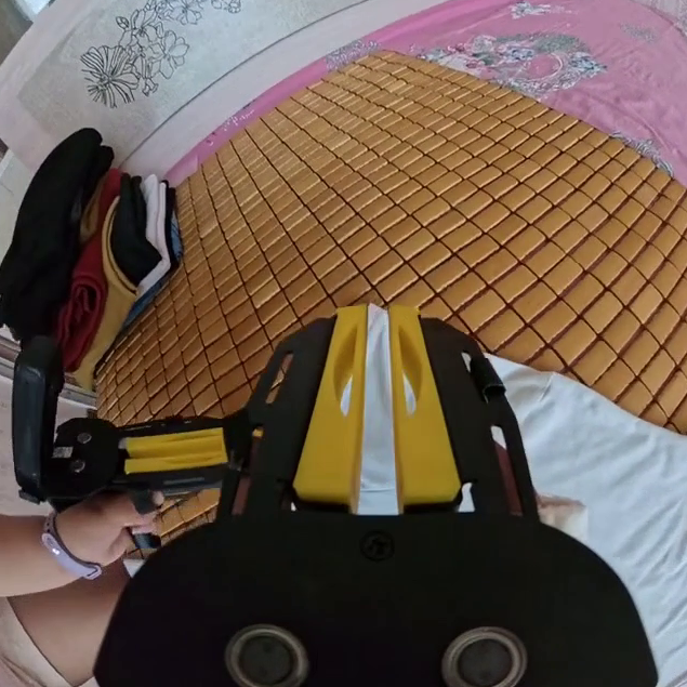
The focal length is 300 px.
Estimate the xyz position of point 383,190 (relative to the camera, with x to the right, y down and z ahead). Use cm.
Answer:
(4.1, -16.6, 30.2)

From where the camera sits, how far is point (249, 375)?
293mm

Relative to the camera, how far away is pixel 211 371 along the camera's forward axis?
0.315m

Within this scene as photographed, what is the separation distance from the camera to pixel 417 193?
285mm

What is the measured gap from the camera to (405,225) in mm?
277

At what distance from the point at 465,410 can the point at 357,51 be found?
28.90 inches

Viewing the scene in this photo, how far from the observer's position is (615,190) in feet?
0.646

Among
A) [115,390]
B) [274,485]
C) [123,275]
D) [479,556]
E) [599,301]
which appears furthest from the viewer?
[115,390]

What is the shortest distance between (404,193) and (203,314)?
270 millimetres

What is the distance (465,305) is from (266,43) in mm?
653

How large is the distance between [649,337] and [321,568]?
0.885 ft

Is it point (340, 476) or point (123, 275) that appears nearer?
point (340, 476)

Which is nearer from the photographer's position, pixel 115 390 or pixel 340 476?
pixel 340 476

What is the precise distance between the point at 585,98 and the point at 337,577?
1.737 feet

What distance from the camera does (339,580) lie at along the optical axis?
0.144 feet

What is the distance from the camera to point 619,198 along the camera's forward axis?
0.194 metres

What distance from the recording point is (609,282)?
0.184m

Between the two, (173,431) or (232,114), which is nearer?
(173,431)

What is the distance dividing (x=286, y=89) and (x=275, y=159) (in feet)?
0.825

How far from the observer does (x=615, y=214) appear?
194 mm

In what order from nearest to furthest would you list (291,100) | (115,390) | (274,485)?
(274,485) < (115,390) < (291,100)

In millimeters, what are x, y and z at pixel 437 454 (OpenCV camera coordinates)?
(21, 26, 66)

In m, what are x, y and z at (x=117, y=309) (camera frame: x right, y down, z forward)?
(-0.307, -0.036, 0.348)
